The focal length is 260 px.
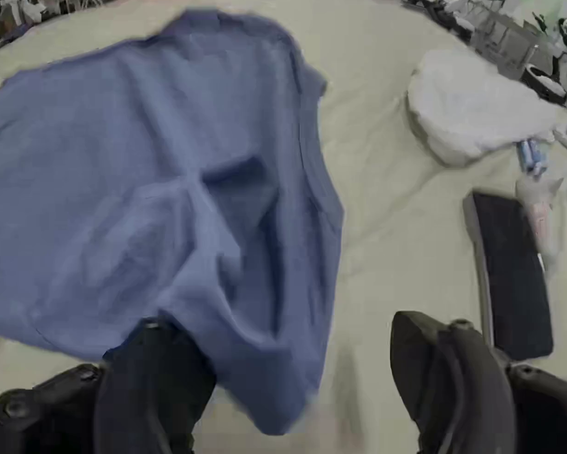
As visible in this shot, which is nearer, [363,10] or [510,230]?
[510,230]

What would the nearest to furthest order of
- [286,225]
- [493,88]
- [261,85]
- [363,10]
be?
[286,225], [261,85], [493,88], [363,10]

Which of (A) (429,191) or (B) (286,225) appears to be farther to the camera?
(A) (429,191)

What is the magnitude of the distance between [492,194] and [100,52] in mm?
608

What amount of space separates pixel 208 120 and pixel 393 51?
0.366 m

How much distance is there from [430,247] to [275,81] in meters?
0.239

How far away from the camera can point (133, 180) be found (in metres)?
0.200

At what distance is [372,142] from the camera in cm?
23.6

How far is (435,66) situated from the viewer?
33.7 cm

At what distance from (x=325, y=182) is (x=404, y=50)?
39.6 centimetres

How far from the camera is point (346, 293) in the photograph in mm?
170

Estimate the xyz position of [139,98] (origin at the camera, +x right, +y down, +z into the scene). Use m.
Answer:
(-0.173, -0.144, 0.254)

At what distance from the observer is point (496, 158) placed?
0.238 metres

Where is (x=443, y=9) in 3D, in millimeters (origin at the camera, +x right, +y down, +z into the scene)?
(2279, -3090, 2376)

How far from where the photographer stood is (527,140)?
0.256m

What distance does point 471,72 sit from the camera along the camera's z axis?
0.338 meters

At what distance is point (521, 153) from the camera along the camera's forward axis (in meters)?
0.246

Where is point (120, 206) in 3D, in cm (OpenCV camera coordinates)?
(-13.1, -1.3, 18.5)

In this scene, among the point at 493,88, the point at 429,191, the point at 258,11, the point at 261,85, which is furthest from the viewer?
the point at 258,11

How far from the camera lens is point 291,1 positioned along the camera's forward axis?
1.697 ft

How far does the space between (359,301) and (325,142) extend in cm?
14.6

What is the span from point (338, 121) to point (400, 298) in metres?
0.180

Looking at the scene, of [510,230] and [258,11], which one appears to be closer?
[510,230]
